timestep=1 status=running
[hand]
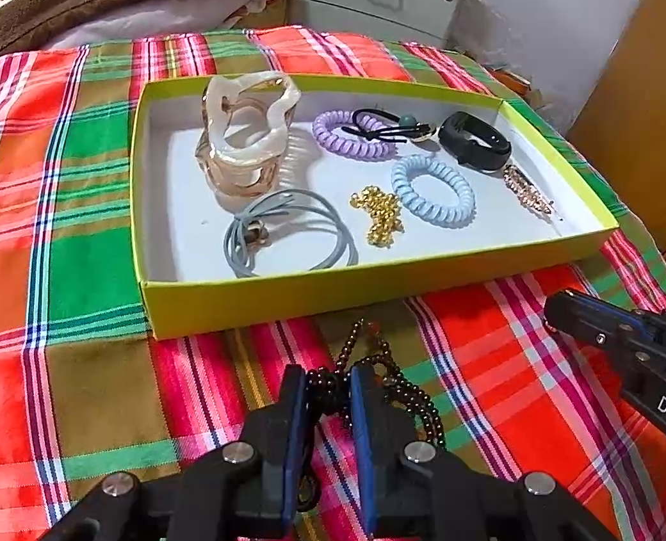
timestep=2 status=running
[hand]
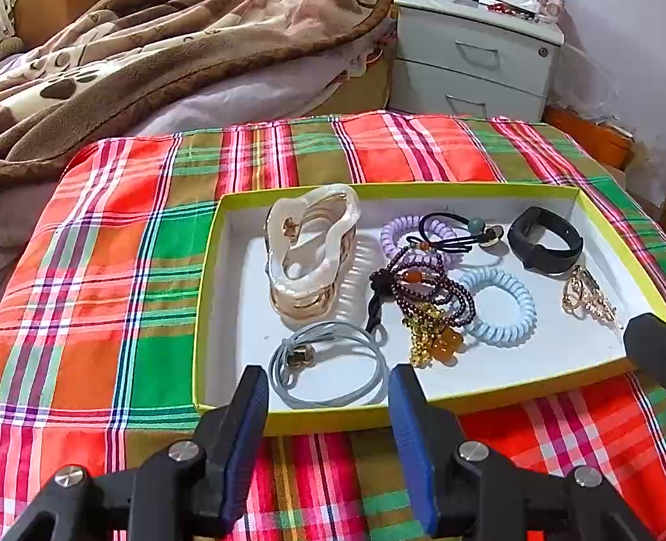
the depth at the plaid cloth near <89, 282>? 9.0 inches
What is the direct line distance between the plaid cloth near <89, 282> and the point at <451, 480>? 9.8 inches
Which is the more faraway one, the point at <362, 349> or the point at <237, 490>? the point at <362, 349>
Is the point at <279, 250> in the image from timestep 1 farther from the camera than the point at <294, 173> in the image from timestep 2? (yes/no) no
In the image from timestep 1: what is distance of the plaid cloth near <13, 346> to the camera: 4.5 inches
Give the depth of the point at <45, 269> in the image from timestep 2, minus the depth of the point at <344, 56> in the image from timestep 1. -3.5 inches
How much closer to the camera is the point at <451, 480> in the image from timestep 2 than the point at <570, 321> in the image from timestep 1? 3.7 inches
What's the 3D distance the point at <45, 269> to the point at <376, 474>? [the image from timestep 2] 10.2 inches
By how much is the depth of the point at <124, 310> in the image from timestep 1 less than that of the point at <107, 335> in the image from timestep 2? 2.5 inches
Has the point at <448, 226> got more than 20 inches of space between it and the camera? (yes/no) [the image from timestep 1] no
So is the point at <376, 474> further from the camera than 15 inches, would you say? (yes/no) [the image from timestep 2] no
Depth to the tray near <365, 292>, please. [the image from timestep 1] 6.0 inches
